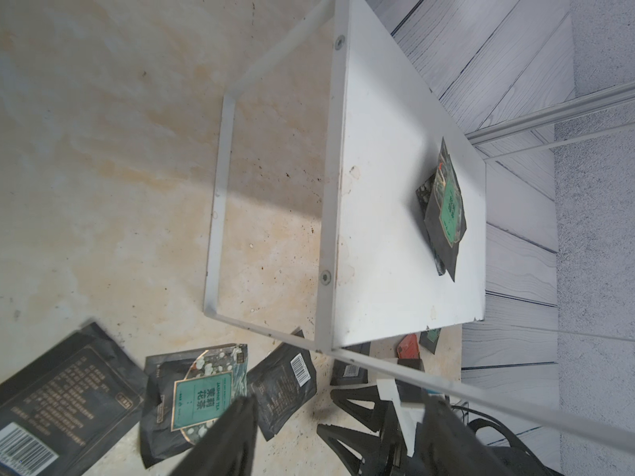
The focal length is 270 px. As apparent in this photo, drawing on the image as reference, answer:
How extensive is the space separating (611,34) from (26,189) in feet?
2.806

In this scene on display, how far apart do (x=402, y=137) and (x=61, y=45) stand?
0.243 metres

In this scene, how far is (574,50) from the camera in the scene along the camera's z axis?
1.735 ft

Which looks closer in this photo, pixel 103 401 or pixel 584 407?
pixel 103 401

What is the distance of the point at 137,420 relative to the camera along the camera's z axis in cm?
20.9

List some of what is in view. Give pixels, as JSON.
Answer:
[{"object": "red-orange sachet", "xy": [407, 346]}]

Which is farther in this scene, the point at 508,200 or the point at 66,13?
the point at 508,200

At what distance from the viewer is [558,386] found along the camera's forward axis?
604 millimetres

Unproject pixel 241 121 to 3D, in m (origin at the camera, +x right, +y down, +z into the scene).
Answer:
(-0.078, -0.113, 0.289)

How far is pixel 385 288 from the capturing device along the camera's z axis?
0.563 feet

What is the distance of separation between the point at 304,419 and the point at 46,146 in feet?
1.124

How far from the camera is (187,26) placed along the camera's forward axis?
25.8cm

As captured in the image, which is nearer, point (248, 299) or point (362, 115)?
point (362, 115)

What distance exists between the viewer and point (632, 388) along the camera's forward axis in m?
0.518

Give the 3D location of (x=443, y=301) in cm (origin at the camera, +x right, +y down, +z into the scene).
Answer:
(11.6, 5.5, 23.7)

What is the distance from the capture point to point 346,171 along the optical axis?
150 mm

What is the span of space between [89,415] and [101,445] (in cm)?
2.3

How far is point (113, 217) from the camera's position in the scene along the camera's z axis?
21.0 centimetres
